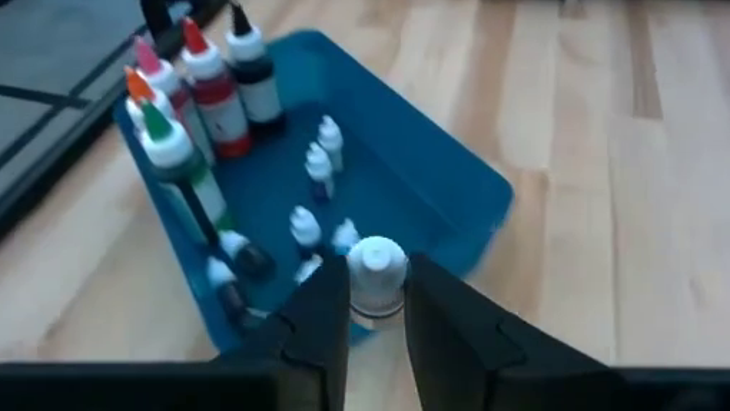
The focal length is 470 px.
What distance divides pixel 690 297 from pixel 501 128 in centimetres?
18.3

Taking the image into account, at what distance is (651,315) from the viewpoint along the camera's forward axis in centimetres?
29.0

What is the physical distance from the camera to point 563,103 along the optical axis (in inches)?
16.50

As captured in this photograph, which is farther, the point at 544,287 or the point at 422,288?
the point at 544,287

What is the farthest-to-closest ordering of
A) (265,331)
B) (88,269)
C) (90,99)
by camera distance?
(90,99) > (88,269) > (265,331)

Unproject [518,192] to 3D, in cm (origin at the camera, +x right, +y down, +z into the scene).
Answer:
(11.6, -1.0, 35.7)

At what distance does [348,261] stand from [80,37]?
274.1 centimetres

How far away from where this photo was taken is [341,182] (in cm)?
37.4

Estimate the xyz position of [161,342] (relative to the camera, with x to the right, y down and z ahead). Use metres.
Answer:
(-0.133, 0.090, 0.296)

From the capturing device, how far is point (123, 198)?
14.91 inches

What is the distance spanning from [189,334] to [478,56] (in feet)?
1.221

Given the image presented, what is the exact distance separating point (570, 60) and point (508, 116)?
0.353ft

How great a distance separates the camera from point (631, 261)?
1.032 feet

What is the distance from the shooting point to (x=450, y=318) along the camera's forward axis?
7.4cm

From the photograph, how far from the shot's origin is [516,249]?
32.5 cm

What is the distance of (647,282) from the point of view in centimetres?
30.4

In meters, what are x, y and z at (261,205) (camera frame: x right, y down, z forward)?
(-0.082, 0.000, 0.364)

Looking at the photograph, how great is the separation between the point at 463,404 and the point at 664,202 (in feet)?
1.117

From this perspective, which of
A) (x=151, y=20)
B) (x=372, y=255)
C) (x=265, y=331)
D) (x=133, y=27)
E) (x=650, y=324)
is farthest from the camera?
(x=133, y=27)

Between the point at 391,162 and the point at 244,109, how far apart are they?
130 millimetres

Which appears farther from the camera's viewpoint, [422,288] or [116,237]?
[116,237]

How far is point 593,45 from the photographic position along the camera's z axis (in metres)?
0.474

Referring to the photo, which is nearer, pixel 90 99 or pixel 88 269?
pixel 88 269
